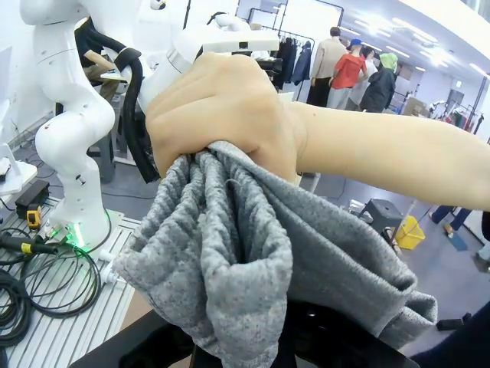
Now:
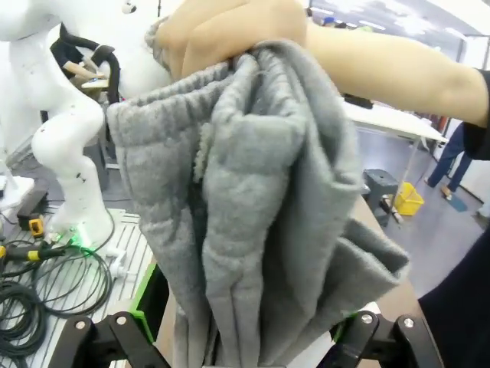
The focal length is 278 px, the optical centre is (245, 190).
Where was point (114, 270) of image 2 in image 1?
[104, 275]
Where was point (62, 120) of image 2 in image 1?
[70, 120]
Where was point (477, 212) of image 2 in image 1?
[476, 254]
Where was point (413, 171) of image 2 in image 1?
[418, 205]
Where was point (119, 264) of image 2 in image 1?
[110, 270]
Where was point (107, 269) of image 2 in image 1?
[98, 273]
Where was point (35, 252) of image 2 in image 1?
[28, 245]
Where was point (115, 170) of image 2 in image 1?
[122, 164]
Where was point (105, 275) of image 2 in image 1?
[95, 278]
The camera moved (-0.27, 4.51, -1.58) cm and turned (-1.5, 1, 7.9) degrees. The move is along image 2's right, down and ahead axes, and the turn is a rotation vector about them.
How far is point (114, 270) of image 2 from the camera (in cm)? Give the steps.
Match in image 1: (104, 275)
Lens distortion: too large to triangulate
Depth ≈ 65.2 cm
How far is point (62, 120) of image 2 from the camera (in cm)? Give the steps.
Match in image 1: (70, 120)
Lens distortion: too large to triangulate
Depth ≈ 51.8 cm
